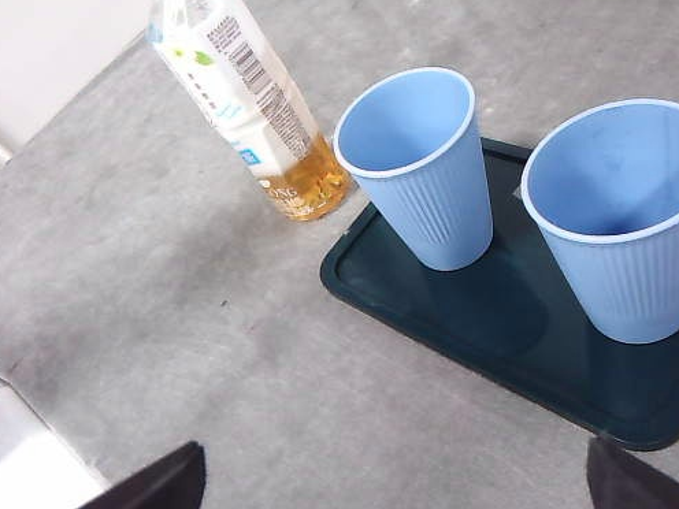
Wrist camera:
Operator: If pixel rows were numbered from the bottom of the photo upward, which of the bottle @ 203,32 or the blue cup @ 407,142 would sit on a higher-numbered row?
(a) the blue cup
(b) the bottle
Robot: b
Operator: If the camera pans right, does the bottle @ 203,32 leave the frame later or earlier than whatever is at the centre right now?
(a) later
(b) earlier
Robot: b
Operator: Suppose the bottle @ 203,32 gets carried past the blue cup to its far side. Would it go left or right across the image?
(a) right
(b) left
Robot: a
